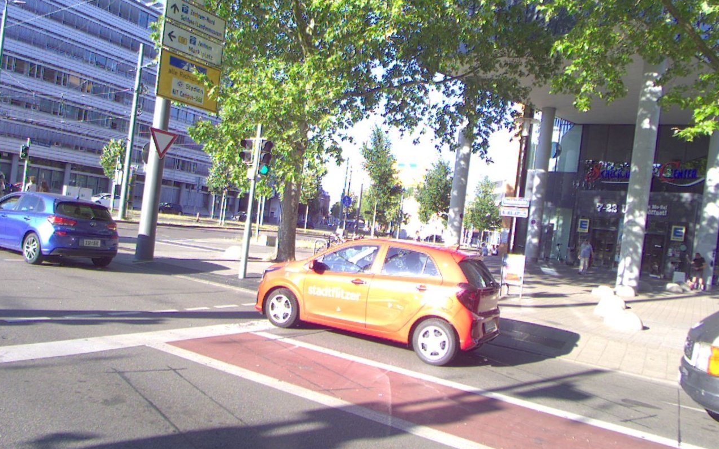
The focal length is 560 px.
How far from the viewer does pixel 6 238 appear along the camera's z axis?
1168 centimetres

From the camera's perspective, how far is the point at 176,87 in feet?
47.6

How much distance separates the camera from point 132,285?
34.0 feet

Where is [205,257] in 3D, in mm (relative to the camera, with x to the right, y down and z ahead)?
(-4854, 978, 17311)

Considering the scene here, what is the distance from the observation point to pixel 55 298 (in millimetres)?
8061

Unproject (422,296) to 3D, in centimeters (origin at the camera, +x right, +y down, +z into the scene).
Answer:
(80, 89, 725)

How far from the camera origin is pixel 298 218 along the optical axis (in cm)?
1800

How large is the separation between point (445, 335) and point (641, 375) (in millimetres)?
3262

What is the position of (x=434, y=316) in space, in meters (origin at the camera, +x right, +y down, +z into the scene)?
(0.97, 1.17, 7.36)

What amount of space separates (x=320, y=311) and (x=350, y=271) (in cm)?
70

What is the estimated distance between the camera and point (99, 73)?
211ft

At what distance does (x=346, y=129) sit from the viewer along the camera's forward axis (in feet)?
52.0

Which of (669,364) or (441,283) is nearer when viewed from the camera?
(441,283)

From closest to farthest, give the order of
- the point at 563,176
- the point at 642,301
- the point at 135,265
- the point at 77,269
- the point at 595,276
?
the point at 77,269 < the point at 135,265 < the point at 642,301 < the point at 595,276 < the point at 563,176

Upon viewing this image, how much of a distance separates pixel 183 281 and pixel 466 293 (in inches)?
287

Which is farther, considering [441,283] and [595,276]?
[595,276]

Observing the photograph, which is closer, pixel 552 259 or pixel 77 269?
pixel 77 269

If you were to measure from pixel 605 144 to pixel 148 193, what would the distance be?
55.9m

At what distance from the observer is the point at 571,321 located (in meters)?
12.7

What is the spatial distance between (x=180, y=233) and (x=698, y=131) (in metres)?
24.3

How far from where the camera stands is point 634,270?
76.9ft

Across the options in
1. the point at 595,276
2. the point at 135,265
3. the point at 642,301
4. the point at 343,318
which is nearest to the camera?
the point at 343,318

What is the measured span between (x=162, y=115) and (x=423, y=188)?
42560 mm
